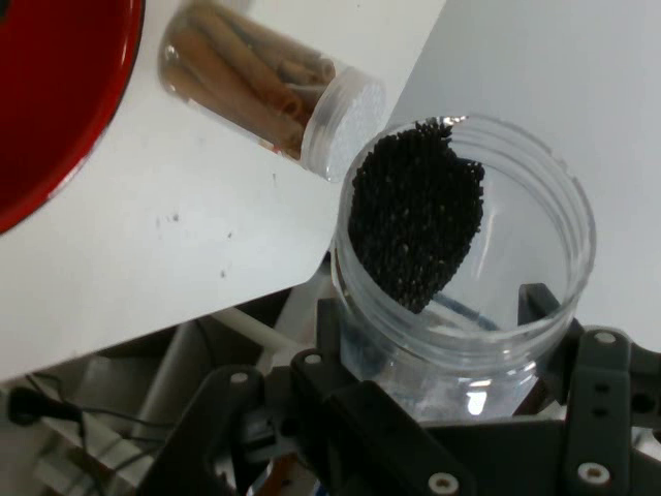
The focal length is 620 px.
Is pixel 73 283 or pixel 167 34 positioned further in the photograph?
pixel 73 283

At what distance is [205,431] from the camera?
0.12 meters

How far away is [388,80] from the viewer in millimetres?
727

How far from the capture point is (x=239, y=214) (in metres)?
0.55

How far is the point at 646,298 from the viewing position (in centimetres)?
95.8

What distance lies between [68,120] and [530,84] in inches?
32.22

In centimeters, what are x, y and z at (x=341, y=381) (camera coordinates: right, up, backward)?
(0.2, -2.8, -13.1)

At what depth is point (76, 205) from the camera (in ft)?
1.19

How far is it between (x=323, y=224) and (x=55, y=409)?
372 mm

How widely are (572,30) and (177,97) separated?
71.3cm

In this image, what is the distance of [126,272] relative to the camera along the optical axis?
44.0 centimetres

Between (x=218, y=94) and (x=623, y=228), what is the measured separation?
780 millimetres

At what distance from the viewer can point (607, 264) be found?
968 millimetres

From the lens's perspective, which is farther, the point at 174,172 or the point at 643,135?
the point at 643,135

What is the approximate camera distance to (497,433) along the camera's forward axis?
0.11m

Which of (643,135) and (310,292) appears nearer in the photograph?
(643,135)

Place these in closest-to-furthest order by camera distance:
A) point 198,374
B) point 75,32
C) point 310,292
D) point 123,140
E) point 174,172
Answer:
point 75,32
point 123,140
point 174,172
point 310,292
point 198,374

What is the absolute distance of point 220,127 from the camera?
1.500 ft

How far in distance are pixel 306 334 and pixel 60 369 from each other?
1.871ft

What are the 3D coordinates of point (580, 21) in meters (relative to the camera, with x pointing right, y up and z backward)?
(0.355, 0.322, -0.897)

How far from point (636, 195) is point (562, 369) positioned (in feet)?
2.85

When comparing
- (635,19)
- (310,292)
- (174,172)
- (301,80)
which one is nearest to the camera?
(301,80)

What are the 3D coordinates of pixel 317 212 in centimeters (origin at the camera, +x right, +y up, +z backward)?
(-1.6, 4.2, -74.0)
